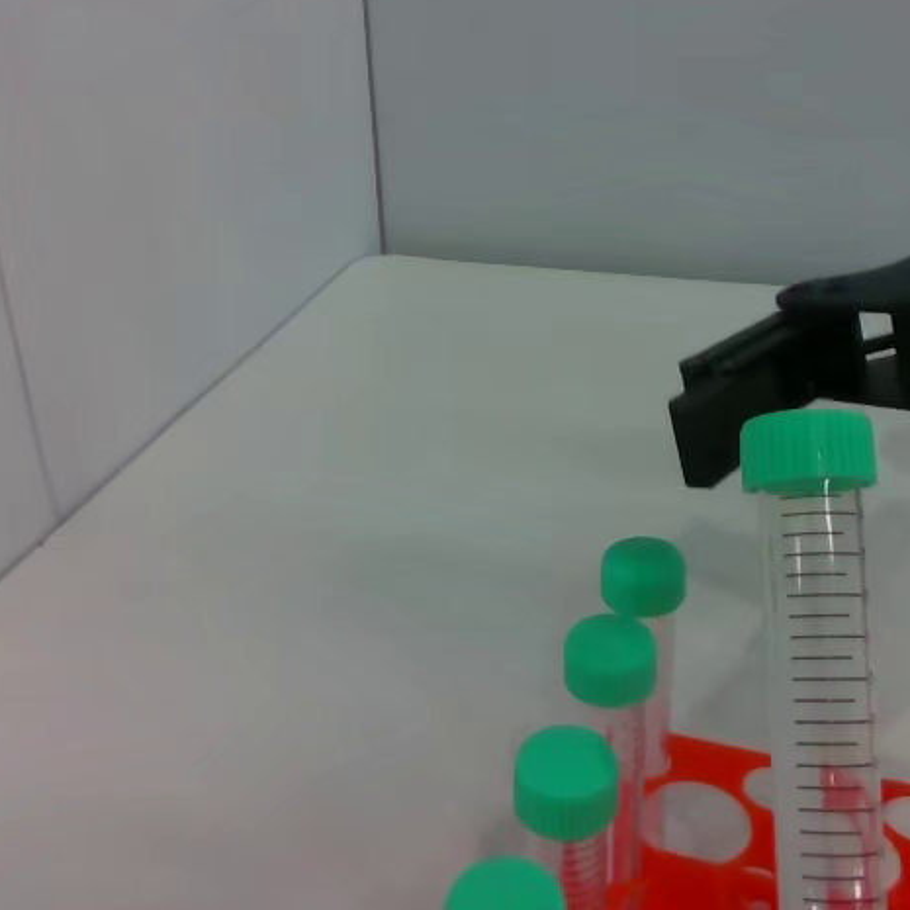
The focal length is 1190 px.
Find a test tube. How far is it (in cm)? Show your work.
Position in the image: (566, 764)
Endpoints: (517, 818), (613, 818)
Apparent size = 613 − 517 = 96 px
Physical size ≈ 1.9 cm
Distance from the camera = focal length × physical size / apparent size = 1190 × 1.9 / 96 = 23.6 cm
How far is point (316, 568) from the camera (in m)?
0.494
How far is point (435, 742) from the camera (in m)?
0.405
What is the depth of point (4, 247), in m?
0.460
